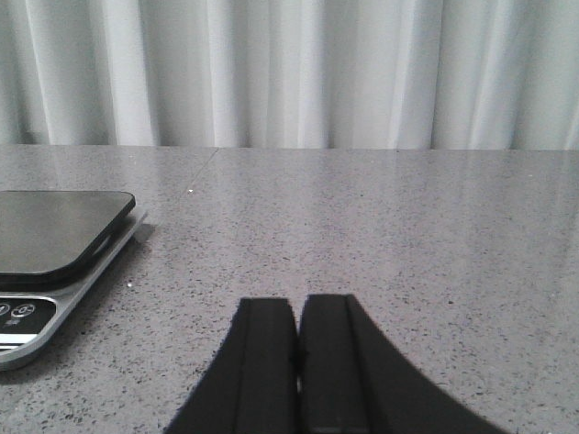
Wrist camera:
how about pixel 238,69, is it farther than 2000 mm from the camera nope
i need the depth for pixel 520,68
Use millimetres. 647 mm
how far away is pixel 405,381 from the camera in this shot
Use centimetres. 7.4 cm
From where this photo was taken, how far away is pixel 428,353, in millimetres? 261 mm
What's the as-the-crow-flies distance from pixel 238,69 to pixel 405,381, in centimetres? 65.7 cm
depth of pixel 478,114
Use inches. 26.6 in
